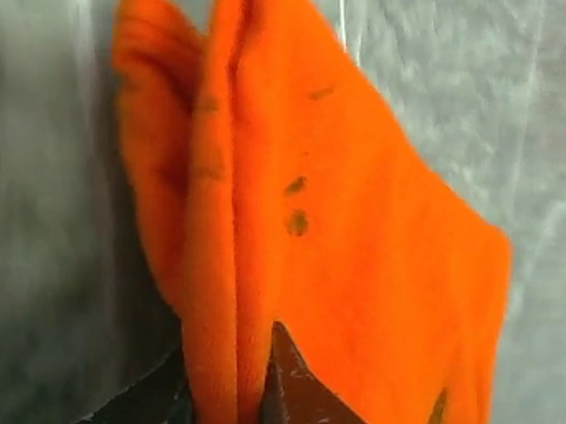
Query: Give me the range from the camera to the surface at x=75, y=254. [centimeters]
Result: 14.0
Query: Which of the surface at x=470, y=75 and the surface at x=513, y=277 is at the front, depth-wise?
Result: surface at x=470, y=75
Query: Which of the two, the surface at x=330, y=290 or the surface at x=543, y=113, is further from the camera?
Result: surface at x=543, y=113
Query: Measure how far the surface at x=470, y=75 and the surface at x=265, y=308 are from each other. [centimeters]
Result: 20.8
Query: Looking at this photo, what's the depth of the surface at x=14, y=396 (centimeters)?
Result: 12.9
Query: What's the camera depth reading for the surface at x=265, y=308 (centimeters)?
Result: 12.0
